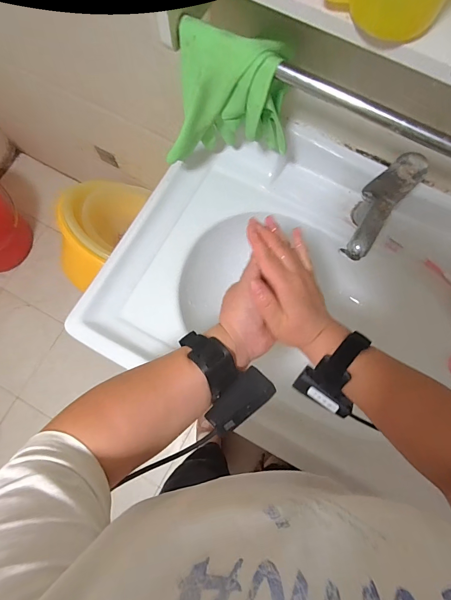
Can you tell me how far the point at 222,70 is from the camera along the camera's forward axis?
398mm

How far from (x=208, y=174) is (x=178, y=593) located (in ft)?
1.846

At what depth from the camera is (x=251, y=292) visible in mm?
356

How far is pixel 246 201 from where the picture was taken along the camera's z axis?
60.9 cm

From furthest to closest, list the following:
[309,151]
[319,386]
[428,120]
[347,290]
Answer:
[347,290] > [309,151] > [428,120] > [319,386]

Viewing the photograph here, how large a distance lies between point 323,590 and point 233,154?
58.5cm

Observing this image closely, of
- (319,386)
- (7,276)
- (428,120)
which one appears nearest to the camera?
(319,386)

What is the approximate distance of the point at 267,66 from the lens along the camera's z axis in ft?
1.235

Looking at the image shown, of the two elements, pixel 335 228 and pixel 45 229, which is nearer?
pixel 335 228

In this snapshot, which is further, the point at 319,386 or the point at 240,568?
the point at 319,386

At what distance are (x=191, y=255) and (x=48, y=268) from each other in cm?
98.3

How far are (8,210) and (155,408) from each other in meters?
1.163

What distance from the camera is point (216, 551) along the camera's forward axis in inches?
8.22

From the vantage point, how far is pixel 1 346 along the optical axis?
1307 millimetres

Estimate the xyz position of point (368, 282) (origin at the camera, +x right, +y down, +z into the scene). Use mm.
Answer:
(261, -32, 629)

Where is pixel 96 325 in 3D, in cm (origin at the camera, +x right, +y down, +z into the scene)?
(-19.8, 3.9, 53.0)

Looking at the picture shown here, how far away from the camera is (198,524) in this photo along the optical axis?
0.225 m

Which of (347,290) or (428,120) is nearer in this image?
(428,120)

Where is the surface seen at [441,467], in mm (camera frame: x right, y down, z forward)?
(186, 144, 296)

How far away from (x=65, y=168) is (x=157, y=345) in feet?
3.626

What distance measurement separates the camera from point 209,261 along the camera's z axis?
0.601 m

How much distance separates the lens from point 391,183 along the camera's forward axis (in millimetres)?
422

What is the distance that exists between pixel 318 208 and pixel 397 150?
0.142m
